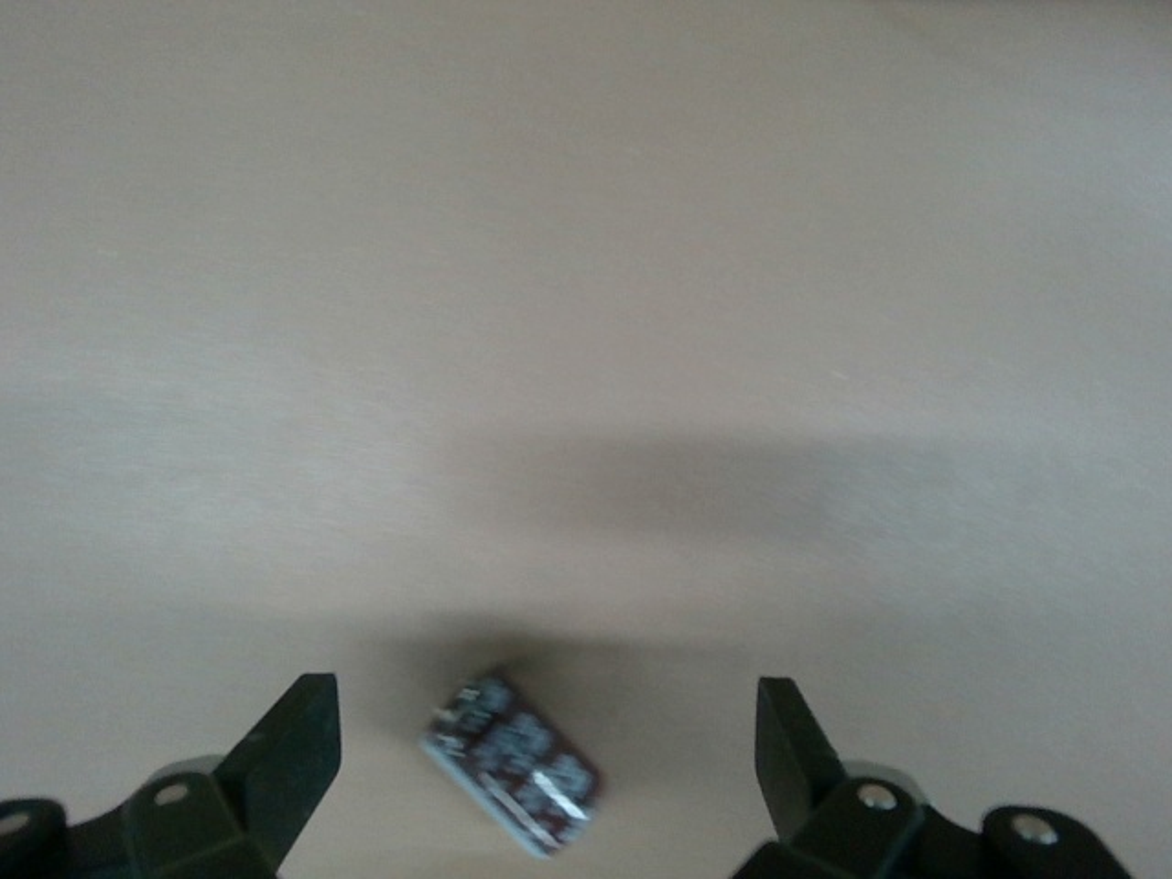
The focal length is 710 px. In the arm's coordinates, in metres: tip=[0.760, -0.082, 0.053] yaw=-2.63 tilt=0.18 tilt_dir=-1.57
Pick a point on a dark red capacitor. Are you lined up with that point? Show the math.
Dark red capacitor: at (511, 766)
Where the gripper would land: (543, 660)
Error right in the picture ~ -0.009 m
Error up in the picture ~ -0.022 m
Picture right, in the arm's axes = (cos(yaw), sin(yaw)) = (cos(-2.63), sin(-2.63)) = (-0.872, -0.490)
Picture up, in the arm's axes = (-sin(yaw), cos(yaw)) = (0.490, -0.872)
Move = error right * picture right + error up * picture up = -0.009 * (-0.872, -0.490) + (-0.022) * (0.490, -0.872) = (-0.003, 0.024) m
New position = tip + move = (0.760, -0.082) + (-0.003, 0.024) = (0.757, -0.058) m
Length of the move = sqrt((-0.003)**2 + 0.024**2) = 0.024 m
Lined up (within 0.02 m)? 0.024 >= 0.02, so no
